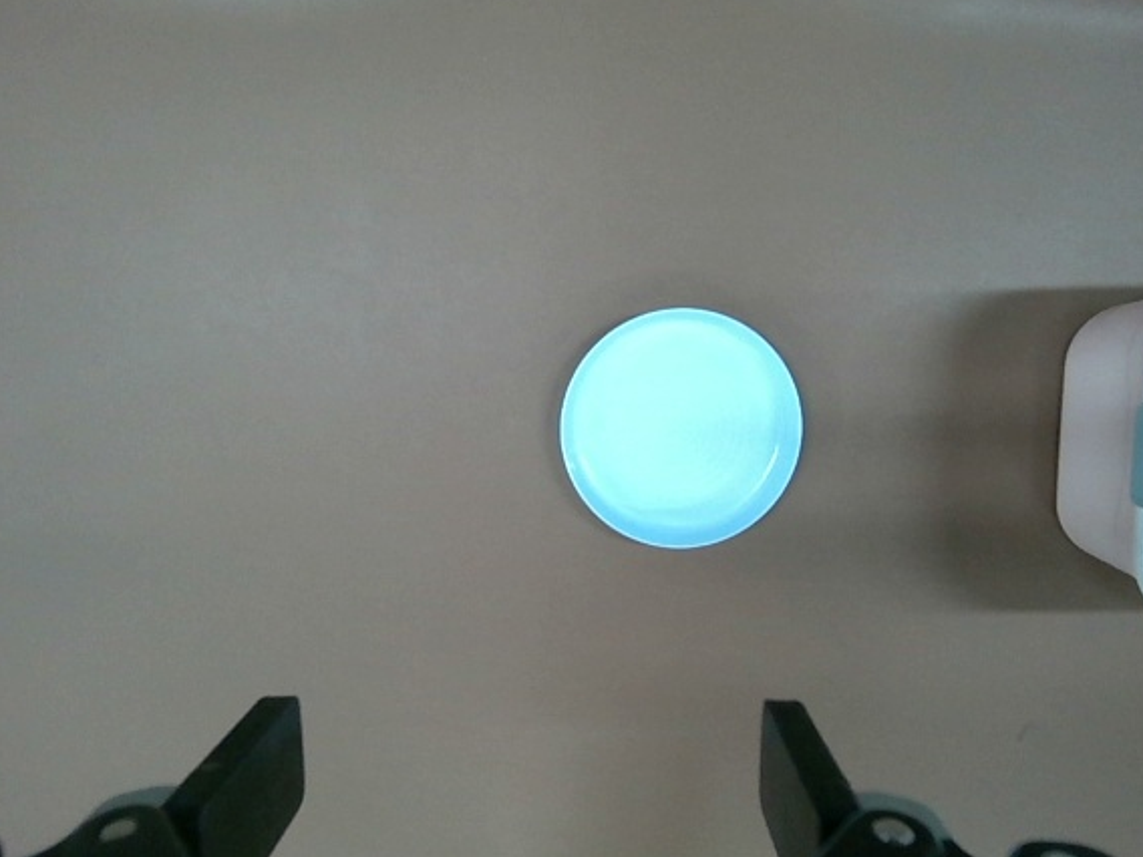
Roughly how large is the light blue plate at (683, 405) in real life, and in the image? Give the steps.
True size ≈ 18.6 cm
Opposite edges: (596, 513), (766, 342)
Apparent size = sqrt((766 - 596)^2 + (513 - 342)^2) = 241 px
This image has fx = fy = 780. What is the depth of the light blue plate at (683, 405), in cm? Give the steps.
Depth = focal length * true size / apparent size = 780 * 18.6 / 241 = 60.2 cm
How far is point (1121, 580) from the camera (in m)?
0.629
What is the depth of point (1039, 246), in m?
0.599
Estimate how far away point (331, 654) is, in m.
0.648
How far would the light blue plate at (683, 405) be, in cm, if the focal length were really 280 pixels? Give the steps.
Depth = focal length * true size / apparent size = 280 * 18.6 / 241 = 21.6 cm
